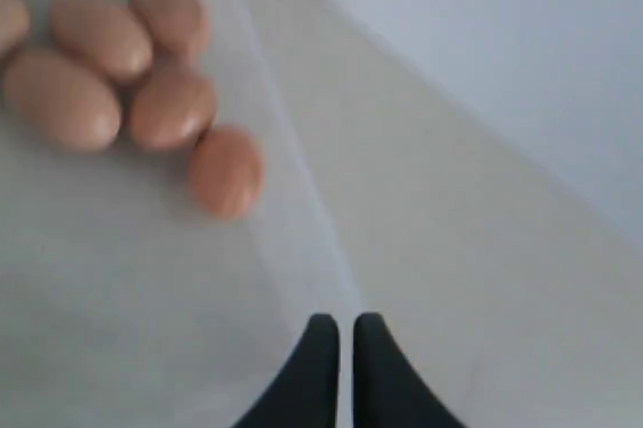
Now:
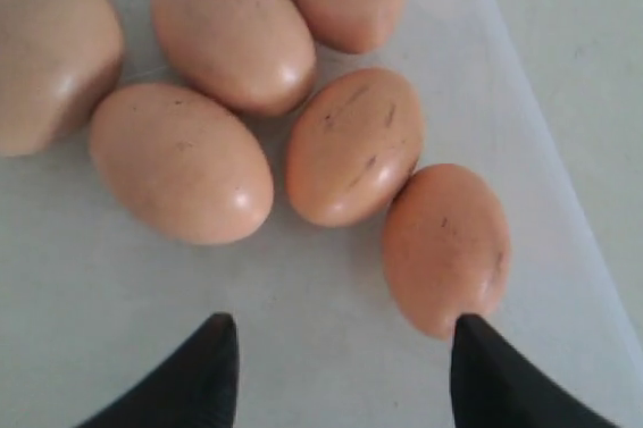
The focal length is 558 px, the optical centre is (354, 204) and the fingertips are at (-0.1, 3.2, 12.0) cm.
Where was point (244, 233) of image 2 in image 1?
[100, 144]
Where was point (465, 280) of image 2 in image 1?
[236, 182]
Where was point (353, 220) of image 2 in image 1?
[171, 146]
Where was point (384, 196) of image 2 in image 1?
[190, 135]
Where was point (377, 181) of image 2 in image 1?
[186, 125]
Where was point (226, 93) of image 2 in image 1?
[95, 65]
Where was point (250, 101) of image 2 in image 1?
[110, 73]
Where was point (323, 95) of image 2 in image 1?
[156, 78]
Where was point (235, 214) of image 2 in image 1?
[95, 132]
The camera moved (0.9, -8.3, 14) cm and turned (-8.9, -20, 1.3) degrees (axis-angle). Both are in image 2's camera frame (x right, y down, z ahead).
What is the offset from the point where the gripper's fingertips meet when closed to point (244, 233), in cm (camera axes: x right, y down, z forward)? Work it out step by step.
Match in image 1: (100, 144)
Lens distortion: small
Without the rotation = (100, 144) rotated by (8.9, 20, -1.3) degrees = (305, 66)
Shift in y = 66 - 233 = -167 px
Pixels from centre = 66 - 204 = -138 px
Depth = (focal length * move down - pixels from centre * move ahead) / shift = (558 * (-8.3) - (-138) * 14) / (-167) = (-4631.4 - (-1932)) / (-167) = -2699.4 / (-167) = 16.2 cm
Right of the camera = (x - centre x) * depth / focal length = (244 - 354) * 16.2 / 558 = -3.2 cm
Down from the camera = (y - centre y) * depth / focal length = (233 - 204) * 16.2 / 558 = 0.8 cm
From the fingertips = (right, down, depth) - fingertips = (-3.2, 0.8, 16.2) - (-0.1, 3.2, 12.0) = (-3.1, -2.4, 4.2) cm
Is that point where the fingertips would close? no
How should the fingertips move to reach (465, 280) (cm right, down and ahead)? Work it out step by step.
Match in image 1: (236, 182)
Lens distortion: small
Without the rotation = (236, 182) rotated by (8.9, 20, -1.3) degrees = (432, 94)
Shift in y = 94 - 280 = -186 px
Pixels from centre = 94 - 204 = -110 px
Depth = (focal length * move down - pixels from centre * move ahead) / shift = (558 * (-8.3) - (-110) * 14) / (-186) = (-4631.4 - (-1540)) / (-186) = -3091.4 / (-186) = 16.6 cm
Right of the camera = (x - centre x) * depth / focal length = (465 - 354) * 16.6 / 558 = 3.3 cm
Down from the camera = (y - centre y) * depth / focal length = (280 - 204) * 16.6 / 558 = 2.3 cm
From the fingertips = (right, down, depth) - fingertips = (3.3, 2.3, 16.6) - (-0.1, 3.2, 12.0) = (3.4, -0.9, 4.6) cm
Is that point where the fingertips would close? no
